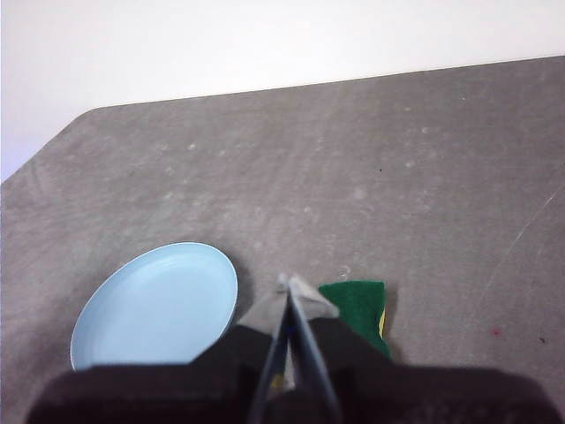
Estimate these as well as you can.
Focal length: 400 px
> Based on this photo, what's the distance between point (318, 363) and point (396, 218)? Answer in centimetres. Tell me briefly.
About 43.1 centimetres.
> Depth of point (394, 259) from the viewer? Answer in centimetres. Tell me briefly.
I'd estimate 45.1 centimetres.
> Farther one, point (426, 153) or point (318, 363)? Tell me briefly.
point (426, 153)
